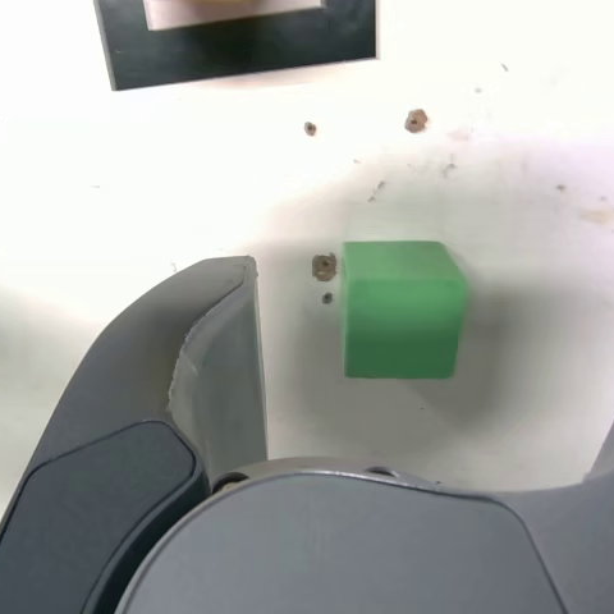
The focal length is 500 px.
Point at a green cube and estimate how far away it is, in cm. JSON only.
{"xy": [401, 311], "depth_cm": 16.9}
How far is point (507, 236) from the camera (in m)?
0.196
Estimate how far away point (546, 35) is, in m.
0.166
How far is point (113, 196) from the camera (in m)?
0.206
